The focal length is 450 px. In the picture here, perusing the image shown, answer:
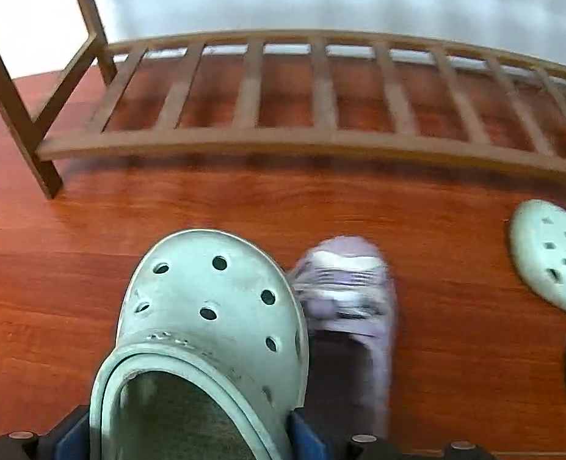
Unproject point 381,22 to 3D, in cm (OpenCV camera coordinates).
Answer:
(13.3, -26.2, 52.3)

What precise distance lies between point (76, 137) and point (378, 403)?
1.097 feet

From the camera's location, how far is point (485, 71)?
55.5 centimetres

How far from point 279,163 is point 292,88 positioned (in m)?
0.136

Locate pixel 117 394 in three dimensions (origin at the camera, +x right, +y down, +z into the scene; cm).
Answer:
(-4.2, 4.1, 10.4)

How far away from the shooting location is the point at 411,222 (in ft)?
1.233

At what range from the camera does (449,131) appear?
0.463 metres

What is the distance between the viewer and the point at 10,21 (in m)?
0.529

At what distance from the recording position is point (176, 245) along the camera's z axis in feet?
0.506

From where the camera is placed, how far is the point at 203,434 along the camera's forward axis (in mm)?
118

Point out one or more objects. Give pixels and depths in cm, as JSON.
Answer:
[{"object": "brown slatted shoe rack", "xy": [330, 98], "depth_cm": 40.9}, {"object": "mint green clog", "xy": [207, 324], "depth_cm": 13.2}, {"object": "purple sneaker", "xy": [354, 294], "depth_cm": 23.0}]

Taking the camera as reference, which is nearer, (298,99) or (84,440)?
(84,440)

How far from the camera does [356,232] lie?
1.208 ft

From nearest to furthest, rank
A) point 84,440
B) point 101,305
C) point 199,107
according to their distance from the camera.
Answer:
point 84,440 → point 101,305 → point 199,107

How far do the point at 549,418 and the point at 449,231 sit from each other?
17.1 centimetres

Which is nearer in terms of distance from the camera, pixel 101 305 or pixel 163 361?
pixel 163 361

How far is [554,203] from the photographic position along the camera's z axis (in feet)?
1.312

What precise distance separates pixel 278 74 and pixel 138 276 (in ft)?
1.443
